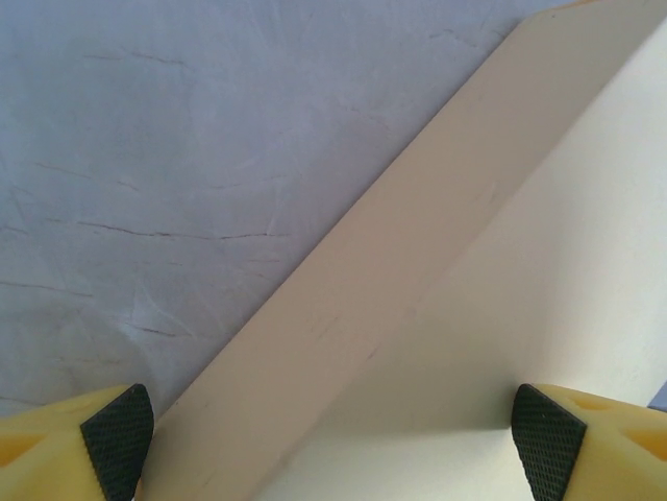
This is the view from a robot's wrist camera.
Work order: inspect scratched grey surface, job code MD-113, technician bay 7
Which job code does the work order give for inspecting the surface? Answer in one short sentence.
The job code is MD-113.

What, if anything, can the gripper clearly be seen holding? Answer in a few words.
Nothing clearly held

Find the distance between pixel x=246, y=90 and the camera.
8.6 centimetres

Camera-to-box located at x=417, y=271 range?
7.9 centimetres

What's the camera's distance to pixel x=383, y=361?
7.4 centimetres

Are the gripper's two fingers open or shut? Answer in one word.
Open

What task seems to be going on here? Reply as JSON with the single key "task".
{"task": "moving the gripper close to a pale beige object, purpose unclear"}

